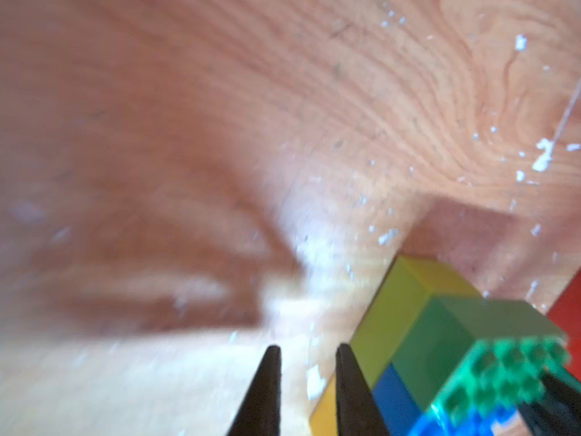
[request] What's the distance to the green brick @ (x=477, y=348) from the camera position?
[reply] About 0.085 m
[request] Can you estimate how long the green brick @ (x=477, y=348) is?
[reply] About 0.066 m
